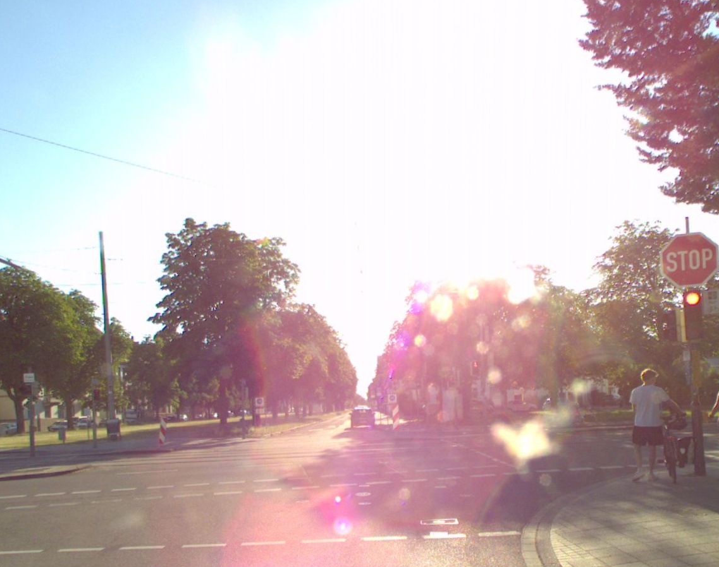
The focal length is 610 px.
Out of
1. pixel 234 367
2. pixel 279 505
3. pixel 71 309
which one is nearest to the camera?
pixel 279 505

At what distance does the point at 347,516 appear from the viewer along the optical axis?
8.19 metres

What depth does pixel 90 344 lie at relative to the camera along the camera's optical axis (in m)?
69.9

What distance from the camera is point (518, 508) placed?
830 cm

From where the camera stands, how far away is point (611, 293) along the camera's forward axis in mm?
36056

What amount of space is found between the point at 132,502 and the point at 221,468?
5.06 meters

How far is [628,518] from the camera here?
22.4ft

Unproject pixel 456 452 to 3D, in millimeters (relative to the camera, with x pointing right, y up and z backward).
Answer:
(2673, -4554, -16253)

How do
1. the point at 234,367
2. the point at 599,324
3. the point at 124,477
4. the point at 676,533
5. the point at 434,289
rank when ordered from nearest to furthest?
the point at 676,533
the point at 124,477
the point at 599,324
the point at 234,367
the point at 434,289

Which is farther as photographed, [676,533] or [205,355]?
[205,355]

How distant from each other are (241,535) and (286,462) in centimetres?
856

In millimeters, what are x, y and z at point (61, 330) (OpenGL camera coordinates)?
(-27977, -4509, -58589)

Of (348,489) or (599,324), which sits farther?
(599,324)

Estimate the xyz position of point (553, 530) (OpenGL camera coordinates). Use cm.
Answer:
(227, -283, -674)

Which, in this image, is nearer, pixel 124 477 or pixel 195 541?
pixel 195 541

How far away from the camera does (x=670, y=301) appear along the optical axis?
3687 centimetres

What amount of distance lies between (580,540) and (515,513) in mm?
1999

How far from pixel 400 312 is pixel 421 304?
1.74 meters

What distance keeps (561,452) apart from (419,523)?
9.22 m

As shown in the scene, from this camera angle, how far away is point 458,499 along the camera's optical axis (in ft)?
30.1

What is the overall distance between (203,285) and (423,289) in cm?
1583

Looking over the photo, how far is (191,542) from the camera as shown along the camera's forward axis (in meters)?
6.70

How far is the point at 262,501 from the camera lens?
9697 millimetres
